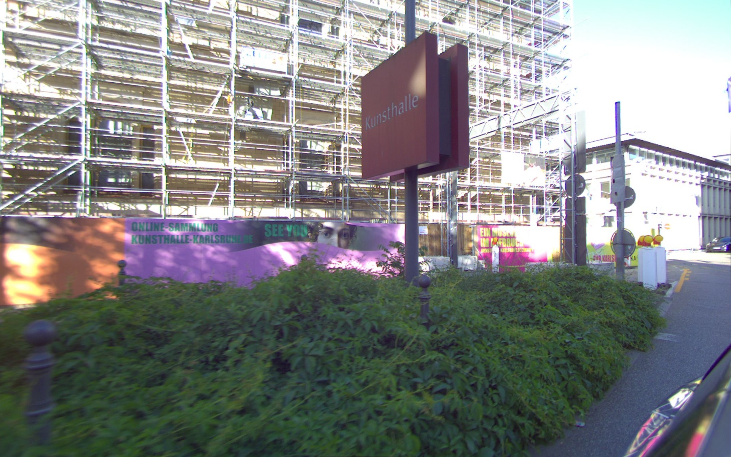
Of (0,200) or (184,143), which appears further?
(184,143)

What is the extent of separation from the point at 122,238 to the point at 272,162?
963cm

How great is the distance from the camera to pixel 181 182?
16.9 m

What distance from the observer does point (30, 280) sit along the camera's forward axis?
8764 millimetres

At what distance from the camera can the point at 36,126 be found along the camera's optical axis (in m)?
14.9

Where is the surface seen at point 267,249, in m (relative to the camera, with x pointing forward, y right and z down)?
(11.25, -2.78, 0.73)

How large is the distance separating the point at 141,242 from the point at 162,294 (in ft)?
4.63

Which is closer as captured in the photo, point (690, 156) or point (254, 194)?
point (254, 194)

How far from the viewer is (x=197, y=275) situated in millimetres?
10377

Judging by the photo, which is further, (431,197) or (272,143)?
(431,197)

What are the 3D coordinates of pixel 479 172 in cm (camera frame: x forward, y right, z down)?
(2353, 742, -311)

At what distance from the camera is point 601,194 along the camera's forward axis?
4020cm

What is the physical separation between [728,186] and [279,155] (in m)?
59.7

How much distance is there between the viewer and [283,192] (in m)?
19.2

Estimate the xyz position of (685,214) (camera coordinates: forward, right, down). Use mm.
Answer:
(41614, 35772, -1021)

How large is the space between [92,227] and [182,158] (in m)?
8.21

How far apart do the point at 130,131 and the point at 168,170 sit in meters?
2.50

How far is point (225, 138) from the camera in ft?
58.0

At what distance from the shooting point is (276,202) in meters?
18.4

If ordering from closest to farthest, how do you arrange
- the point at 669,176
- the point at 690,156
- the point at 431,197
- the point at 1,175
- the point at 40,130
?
the point at 1,175
the point at 40,130
the point at 431,197
the point at 669,176
the point at 690,156

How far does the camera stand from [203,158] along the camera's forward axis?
17.3m

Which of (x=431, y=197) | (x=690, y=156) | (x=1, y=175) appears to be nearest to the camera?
(x=1, y=175)

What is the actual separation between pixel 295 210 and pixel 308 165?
2.48 metres
